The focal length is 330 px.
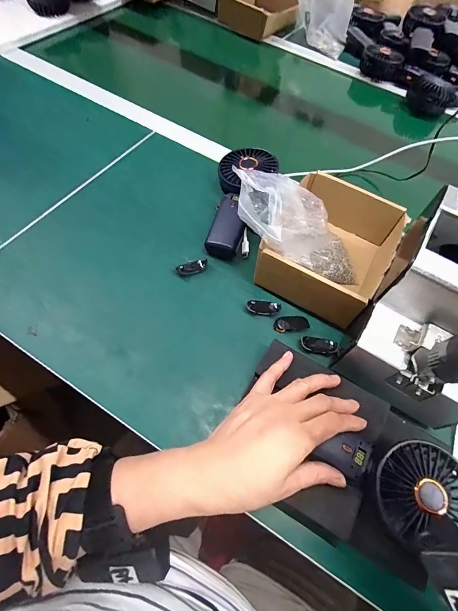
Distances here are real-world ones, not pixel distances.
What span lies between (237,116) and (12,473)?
1.46 meters

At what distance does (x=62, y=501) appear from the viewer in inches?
9.53

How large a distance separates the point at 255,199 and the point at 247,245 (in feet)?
0.24

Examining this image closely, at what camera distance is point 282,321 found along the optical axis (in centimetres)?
40.3

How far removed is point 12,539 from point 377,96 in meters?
1.00

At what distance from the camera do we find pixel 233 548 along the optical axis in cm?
49.7

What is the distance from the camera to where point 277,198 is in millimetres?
369

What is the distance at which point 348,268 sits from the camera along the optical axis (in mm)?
436

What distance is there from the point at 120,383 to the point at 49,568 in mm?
161

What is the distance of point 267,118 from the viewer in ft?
4.35

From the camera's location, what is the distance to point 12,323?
385 millimetres

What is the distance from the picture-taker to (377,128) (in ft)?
2.72

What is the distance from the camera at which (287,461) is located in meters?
0.27

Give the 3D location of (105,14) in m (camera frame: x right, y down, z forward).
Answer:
(-0.306, -0.723, 0.819)

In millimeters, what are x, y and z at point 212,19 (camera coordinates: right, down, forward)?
(-42, -715, 824)

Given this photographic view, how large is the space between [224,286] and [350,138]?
74.6cm

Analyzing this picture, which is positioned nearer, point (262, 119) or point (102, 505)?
point (102, 505)

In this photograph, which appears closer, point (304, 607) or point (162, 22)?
point (304, 607)

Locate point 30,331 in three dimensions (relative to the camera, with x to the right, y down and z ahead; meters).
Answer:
(-0.228, 0.029, 0.378)

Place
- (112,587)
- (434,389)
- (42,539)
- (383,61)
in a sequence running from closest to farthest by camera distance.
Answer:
(42,539) → (112,587) → (434,389) → (383,61)

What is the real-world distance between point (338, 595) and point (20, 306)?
23.33 inches

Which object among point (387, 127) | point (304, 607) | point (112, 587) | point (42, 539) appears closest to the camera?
point (42, 539)

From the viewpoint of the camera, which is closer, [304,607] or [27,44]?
[304,607]
